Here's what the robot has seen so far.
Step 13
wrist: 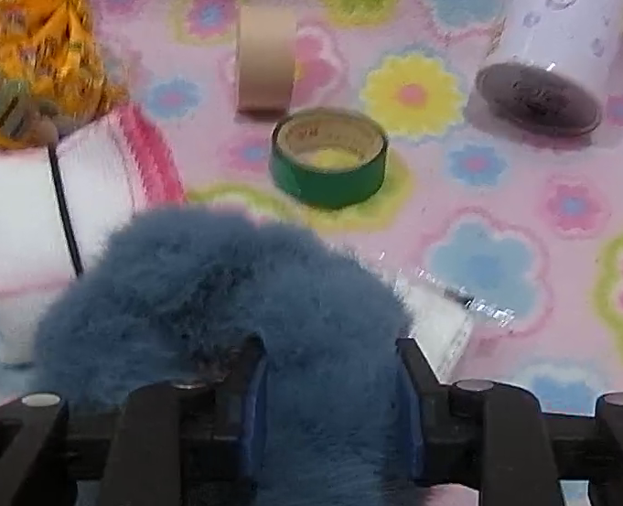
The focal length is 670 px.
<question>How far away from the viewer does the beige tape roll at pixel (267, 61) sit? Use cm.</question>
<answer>28.0cm</answer>
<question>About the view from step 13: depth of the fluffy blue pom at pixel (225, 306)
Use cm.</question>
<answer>12.9cm</answer>
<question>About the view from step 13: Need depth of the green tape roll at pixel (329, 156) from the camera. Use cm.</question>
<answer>27.6cm</answer>
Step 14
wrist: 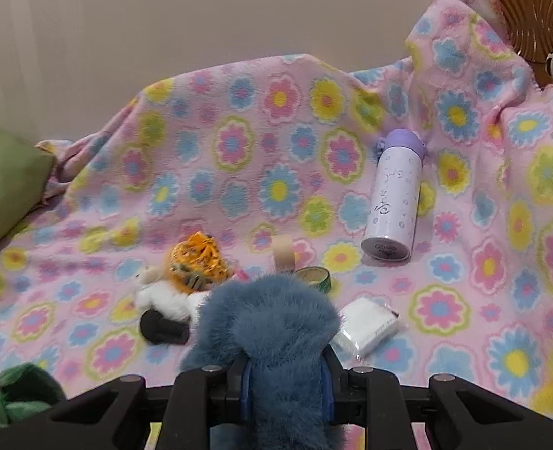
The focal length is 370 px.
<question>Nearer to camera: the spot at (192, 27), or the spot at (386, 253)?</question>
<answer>the spot at (386, 253)</answer>
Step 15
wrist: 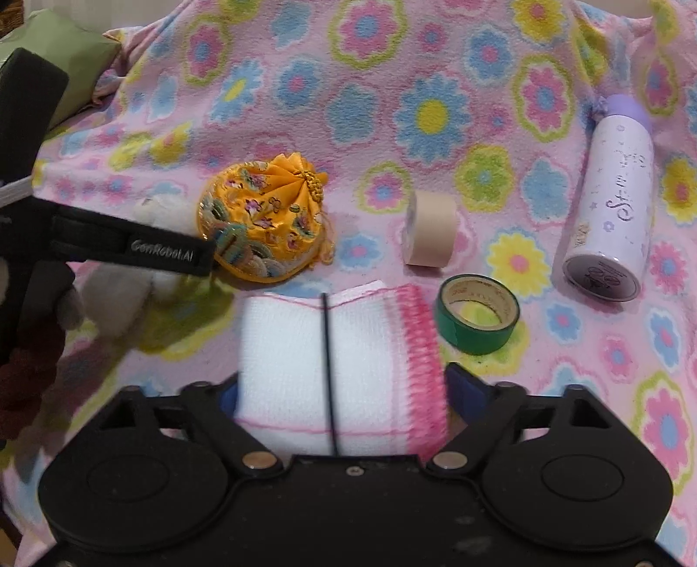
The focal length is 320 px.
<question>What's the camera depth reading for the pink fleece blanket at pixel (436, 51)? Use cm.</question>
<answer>21.5cm</answer>
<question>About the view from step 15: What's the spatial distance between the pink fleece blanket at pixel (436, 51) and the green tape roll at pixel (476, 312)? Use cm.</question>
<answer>21.3cm</answer>
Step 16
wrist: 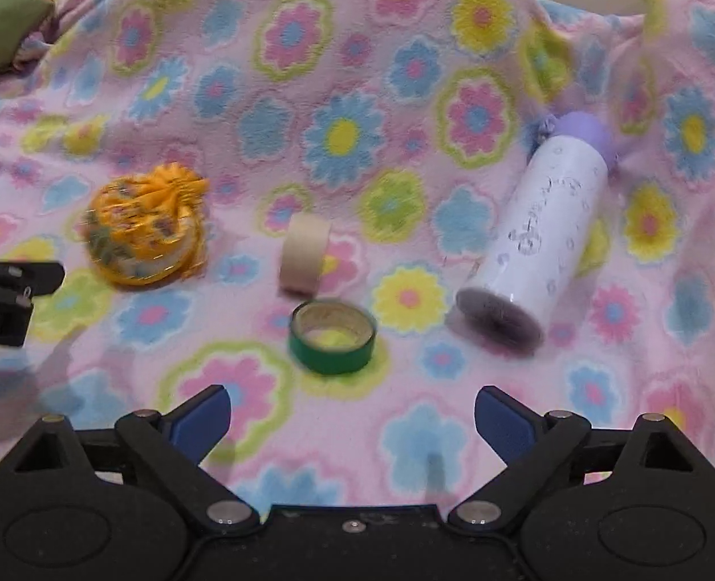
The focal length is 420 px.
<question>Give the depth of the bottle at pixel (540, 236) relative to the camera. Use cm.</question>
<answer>23.0cm</answer>
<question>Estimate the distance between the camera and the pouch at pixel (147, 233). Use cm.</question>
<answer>23.1cm</answer>
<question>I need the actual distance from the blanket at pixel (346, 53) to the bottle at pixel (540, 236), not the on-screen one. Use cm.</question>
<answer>19.0cm</answer>
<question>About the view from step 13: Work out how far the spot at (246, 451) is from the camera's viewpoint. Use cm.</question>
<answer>9.3cm</answer>
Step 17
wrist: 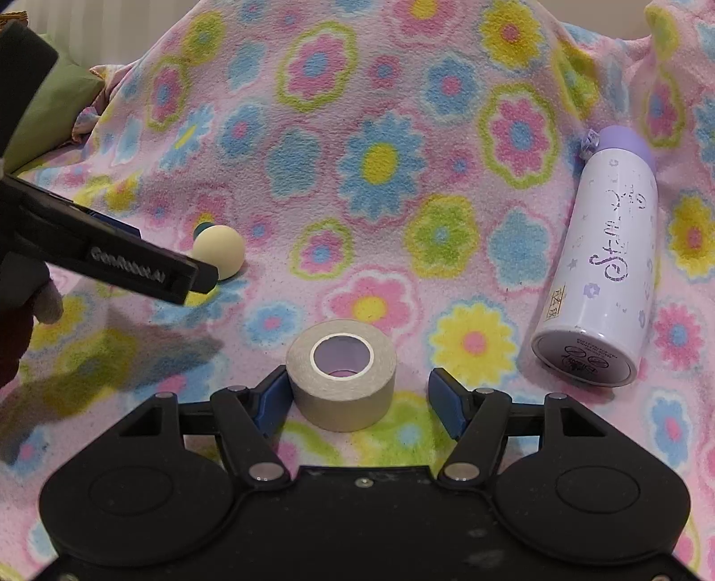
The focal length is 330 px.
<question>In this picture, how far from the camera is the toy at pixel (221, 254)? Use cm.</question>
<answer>19.1cm</answer>
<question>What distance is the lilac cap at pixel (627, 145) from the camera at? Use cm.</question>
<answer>17.4cm</answer>
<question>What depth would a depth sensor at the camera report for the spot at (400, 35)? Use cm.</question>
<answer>19.2cm</answer>
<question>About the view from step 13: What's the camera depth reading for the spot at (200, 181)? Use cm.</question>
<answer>28.2cm</answer>
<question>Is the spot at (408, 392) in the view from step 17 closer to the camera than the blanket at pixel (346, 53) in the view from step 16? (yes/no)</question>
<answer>yes</answer>
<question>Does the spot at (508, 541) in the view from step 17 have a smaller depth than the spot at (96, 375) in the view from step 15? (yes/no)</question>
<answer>yes</answer>
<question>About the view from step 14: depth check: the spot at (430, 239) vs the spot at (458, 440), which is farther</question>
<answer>the spot at (430, 239)</answer>
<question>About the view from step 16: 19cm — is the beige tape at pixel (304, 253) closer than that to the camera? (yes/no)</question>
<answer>no</answer>
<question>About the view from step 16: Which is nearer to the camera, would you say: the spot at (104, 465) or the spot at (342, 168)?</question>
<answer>the spot at (104, 465)</answer>
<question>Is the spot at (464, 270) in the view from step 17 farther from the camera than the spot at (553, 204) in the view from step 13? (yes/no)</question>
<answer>no</answer>
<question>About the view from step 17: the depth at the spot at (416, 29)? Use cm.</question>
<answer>19.2cm</answer>
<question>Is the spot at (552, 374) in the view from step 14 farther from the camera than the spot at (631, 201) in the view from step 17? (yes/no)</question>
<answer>yes</answer>
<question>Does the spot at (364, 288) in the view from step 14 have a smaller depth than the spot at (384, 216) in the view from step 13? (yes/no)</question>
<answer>no</answer>
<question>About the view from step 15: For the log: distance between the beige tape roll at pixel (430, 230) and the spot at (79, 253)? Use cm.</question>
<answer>17.8cm</answer>
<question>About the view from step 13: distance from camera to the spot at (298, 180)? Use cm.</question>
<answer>27.0cm</answer>
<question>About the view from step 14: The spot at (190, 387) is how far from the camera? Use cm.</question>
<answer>8.1cm</answer>
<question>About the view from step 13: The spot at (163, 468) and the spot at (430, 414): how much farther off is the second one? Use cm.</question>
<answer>2.6cm</answer>
